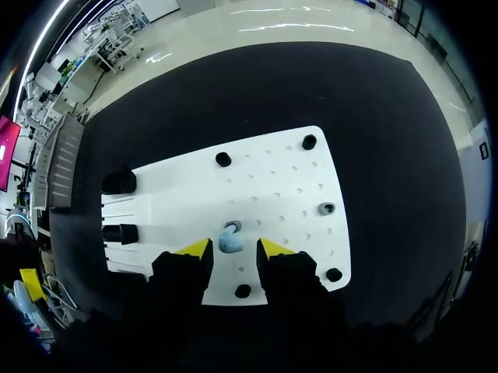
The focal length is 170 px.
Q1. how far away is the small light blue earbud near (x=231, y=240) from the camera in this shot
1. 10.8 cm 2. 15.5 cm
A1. 1

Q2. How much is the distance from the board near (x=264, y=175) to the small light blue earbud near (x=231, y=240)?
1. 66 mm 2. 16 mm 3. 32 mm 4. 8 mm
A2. 1

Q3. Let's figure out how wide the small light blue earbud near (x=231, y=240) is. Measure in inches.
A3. 0.6 in

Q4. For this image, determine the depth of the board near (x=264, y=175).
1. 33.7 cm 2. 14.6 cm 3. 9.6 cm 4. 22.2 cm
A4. 2

